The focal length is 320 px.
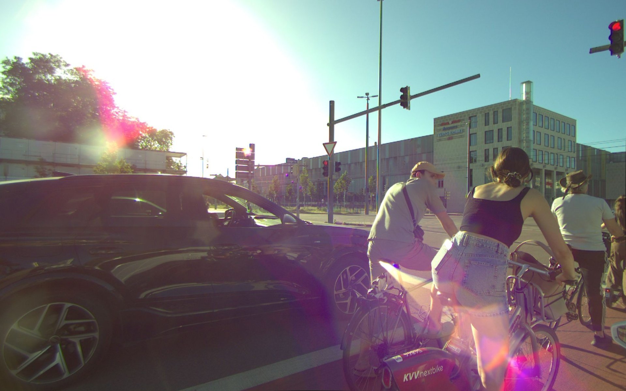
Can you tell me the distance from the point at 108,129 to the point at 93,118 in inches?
241

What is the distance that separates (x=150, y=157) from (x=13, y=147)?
1409 cm

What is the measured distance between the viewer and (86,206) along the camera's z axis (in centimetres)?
273

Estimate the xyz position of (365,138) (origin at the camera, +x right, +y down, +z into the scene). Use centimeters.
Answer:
(637, -727, 4070)

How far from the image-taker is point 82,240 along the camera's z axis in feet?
8.39

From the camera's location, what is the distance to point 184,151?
47.3 m

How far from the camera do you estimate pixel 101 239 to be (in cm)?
264

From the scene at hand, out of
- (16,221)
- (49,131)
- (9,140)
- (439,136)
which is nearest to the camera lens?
(16,221)

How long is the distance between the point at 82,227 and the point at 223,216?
7.31 ft

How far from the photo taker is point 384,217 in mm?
2517

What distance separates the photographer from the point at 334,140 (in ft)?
53.0

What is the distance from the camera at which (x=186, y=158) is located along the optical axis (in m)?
47.6

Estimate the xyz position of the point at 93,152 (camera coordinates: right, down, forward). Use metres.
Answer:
(-28.59, -5.63, 41.36)

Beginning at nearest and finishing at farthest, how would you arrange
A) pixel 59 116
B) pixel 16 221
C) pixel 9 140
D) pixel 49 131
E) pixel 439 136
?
1. pixel 16 221
2. pixel 9 140
3. pixel 49 131
4. pixel 59 116
5. pixel 439 136

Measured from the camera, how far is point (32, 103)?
171 feet

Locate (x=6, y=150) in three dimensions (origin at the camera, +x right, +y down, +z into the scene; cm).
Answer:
(-3551, -531, 3692)

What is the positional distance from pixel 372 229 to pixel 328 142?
1405 cm

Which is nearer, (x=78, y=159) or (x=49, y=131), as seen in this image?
(x=78, y=159)

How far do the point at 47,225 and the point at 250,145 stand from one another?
31560mm

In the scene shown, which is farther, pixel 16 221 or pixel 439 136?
pixel 439 136

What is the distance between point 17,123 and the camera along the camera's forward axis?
49920 millimetres

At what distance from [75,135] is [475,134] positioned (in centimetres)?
7200

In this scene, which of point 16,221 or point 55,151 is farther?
point 55,151
